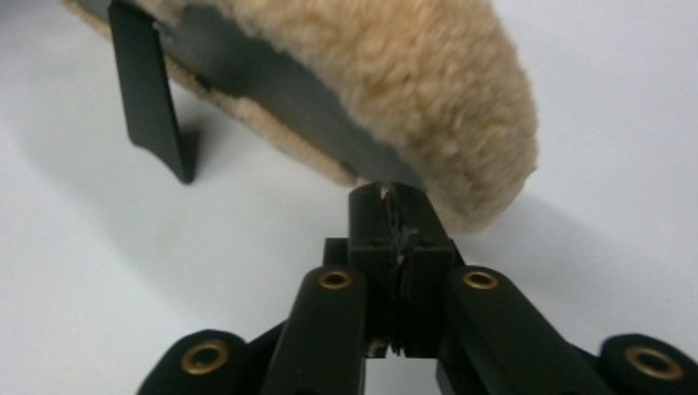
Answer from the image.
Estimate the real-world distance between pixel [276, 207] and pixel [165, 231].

5.2 centimeters

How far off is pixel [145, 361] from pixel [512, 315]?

14.2 centimeters

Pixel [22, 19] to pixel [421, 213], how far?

35.0 centimeters

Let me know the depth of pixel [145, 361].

15.0 centimeters

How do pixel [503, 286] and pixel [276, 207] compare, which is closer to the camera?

pixel [503, 286]

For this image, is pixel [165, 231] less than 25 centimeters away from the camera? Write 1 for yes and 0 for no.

1

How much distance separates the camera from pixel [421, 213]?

8.7 centimeters

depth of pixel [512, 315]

6.3 centimeters

